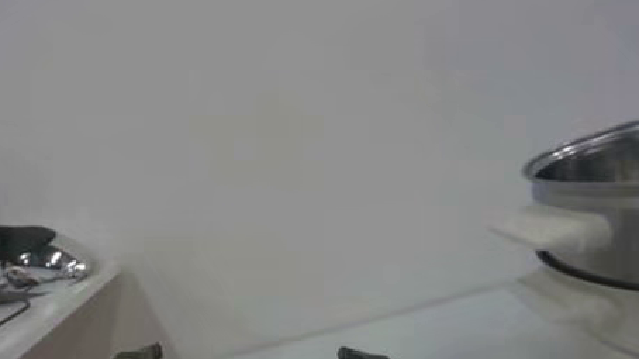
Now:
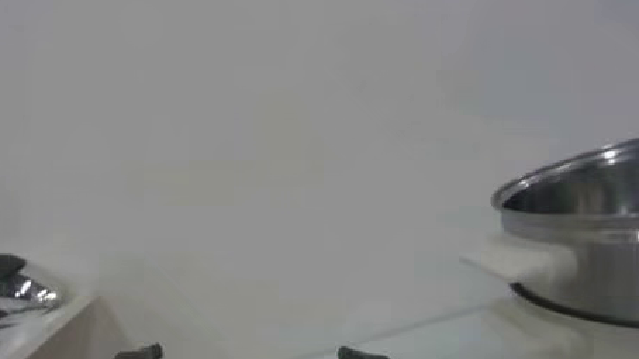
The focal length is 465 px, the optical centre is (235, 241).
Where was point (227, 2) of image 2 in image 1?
out of view
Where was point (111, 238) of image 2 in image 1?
[138, 211]
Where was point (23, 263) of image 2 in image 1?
[53, 235]
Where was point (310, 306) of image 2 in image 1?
[333, 279]
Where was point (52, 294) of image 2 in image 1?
[81, 265]
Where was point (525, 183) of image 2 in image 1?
[558, 155]
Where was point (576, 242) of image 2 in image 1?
[610, 209]
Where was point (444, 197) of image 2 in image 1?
[472, 171]
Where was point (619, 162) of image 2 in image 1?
out of view
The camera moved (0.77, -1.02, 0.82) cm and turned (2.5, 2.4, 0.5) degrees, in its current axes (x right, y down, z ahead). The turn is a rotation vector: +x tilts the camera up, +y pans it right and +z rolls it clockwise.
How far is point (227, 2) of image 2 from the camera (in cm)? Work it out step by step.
Match in image 1: out of view, so can't triangulate
Depth ≈ 64.6 cm
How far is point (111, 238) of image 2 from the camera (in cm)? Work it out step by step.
Match in image 1: (138, 211)
Lens distortion: small
Corrected for the turn = (138, 211) rotated by (-2.5, -2.4, -0.5) degrees = (118, 232)
Disparity in x = 118 − 111 = 7 px, too small to triangulate
Depth ≈ 72.0 cm
